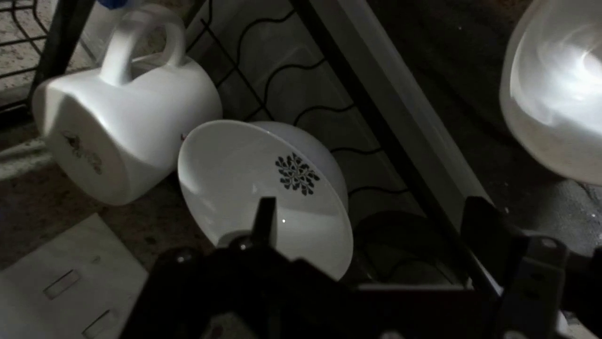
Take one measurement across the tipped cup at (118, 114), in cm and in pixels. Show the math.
Actual size: about 13.2 cm
Edge pixels: (63, 170), (185, 48)
Apparent size = sqrt((185 - 63)^2 + (170 - 48)^2) = 173 px
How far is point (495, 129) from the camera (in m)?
0.253
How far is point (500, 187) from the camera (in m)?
0.271
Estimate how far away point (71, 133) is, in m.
0.235
